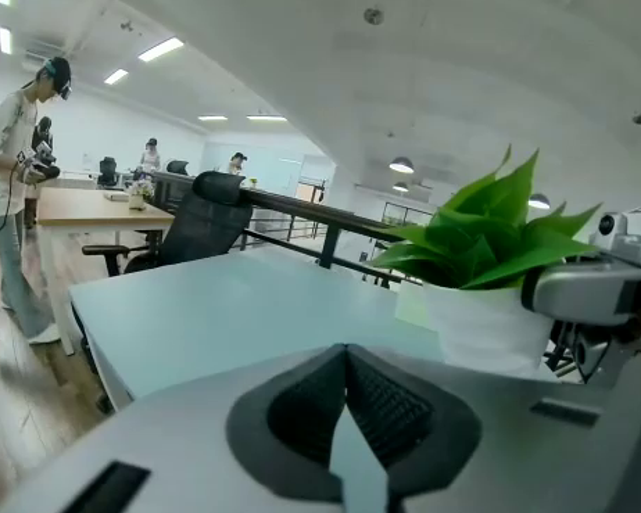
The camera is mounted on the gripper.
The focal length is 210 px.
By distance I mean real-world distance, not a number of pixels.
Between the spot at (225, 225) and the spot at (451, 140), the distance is 212.4 inches.
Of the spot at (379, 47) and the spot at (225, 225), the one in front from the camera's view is the spot at (225, 225).
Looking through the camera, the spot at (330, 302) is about 25.6 inches away.
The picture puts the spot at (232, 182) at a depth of 39.3 inches.
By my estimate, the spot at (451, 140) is 158.5 inches from the camera.
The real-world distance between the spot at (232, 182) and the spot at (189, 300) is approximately 28.4 inches.
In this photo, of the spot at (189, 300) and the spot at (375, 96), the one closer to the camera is the spot at (189, 300).
